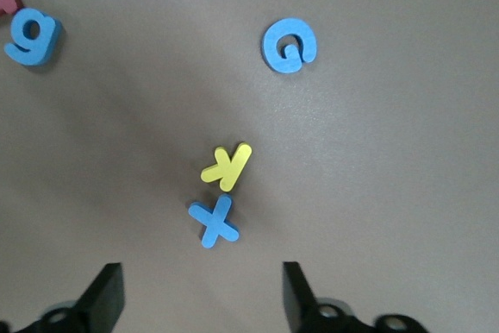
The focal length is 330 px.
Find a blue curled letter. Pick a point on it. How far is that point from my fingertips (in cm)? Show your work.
Where the fingertips would meet: at (203, 272), depth ~ 16.4 cm
Blue curled letter: at (285, 61), depth ~ 20.0 cm
Forward = object depth - fingertip depth = 20.0 - 16.4 = 3.6 cm
Right of the fingertips ~ 4.7 cm
Down from the fingertips ~ -11.4 cm
Distance = sqrt(forward**2 + right**2 + down**2) = sqrt(3.6**2 + 4.7**2 + (-11.4)**2) = 12.8 cm
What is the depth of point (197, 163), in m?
0.218
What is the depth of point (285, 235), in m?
0.228
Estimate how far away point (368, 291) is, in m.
0.237
